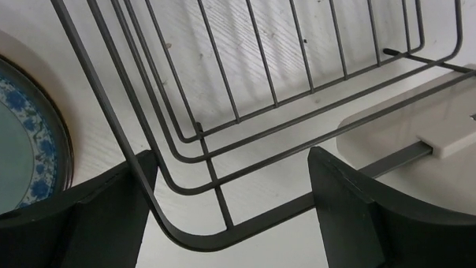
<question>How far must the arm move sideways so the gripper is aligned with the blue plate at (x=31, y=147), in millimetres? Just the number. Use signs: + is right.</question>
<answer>-129</answer>
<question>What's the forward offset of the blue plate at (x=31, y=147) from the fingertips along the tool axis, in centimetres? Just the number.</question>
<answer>2.9</answer>
